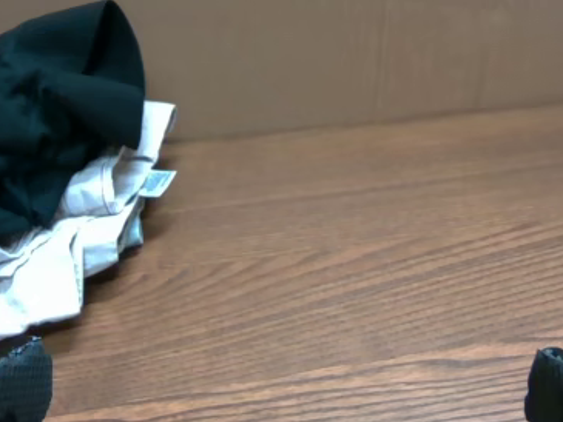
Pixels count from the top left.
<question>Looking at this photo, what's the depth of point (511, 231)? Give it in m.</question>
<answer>0.427 metres</answer>
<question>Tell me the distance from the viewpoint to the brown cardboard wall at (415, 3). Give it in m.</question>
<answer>0.562 metres</answer>
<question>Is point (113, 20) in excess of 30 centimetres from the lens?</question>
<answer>Yep</answer>
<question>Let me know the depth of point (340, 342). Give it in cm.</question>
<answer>33.2 centimetres</answer>
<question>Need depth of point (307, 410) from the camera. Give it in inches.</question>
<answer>11.4 inches</answer>
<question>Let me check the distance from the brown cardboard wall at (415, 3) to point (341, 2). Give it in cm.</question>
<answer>8.8 centimetres</answer>
